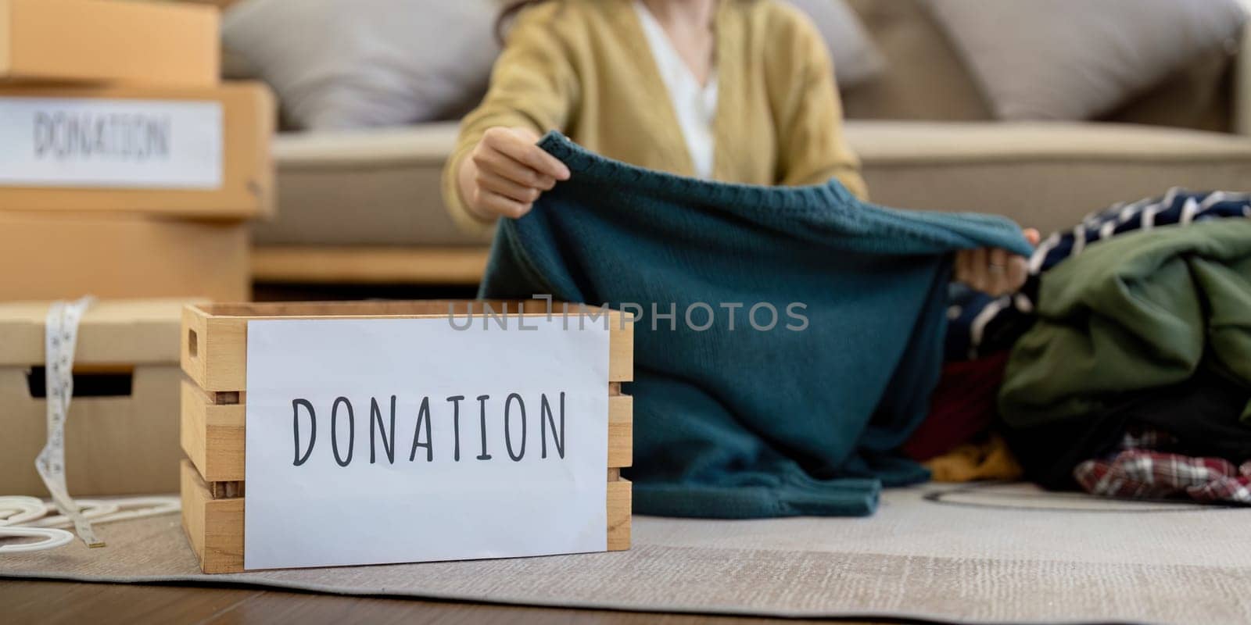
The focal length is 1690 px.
- Please determine how far apart the teal knit sweater at <747, 366> and the white measuring tape at <60, 406> are. Round it.
- approximately 0.7 m
- the teal knit sweater at <747, 366> or the wooden crate at <231, 401> nearer to camera
- the wooden crate
- Q: distance between the wooden crate at <231, 401> and the spot at pixel <339, 373>? Round it.
- approximately 0.1 m
